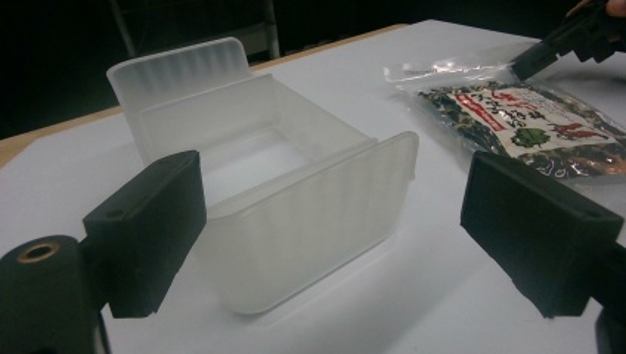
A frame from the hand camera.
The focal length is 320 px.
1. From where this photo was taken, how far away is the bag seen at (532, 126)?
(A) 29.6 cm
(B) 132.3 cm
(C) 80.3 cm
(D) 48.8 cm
(A) 29.6 cm
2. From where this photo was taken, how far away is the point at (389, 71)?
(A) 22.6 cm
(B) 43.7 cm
(B) 43.7 cm
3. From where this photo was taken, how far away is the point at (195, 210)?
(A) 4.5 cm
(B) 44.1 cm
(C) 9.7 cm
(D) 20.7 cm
(C) 9.7 cm
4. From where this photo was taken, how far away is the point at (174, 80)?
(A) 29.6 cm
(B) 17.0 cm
(A) 29.6 cm
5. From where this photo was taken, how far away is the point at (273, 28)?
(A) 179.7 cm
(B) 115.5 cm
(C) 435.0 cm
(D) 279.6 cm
(A) 179.7 cm
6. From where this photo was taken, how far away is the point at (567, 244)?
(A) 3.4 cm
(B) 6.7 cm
(B) 6.7 cm
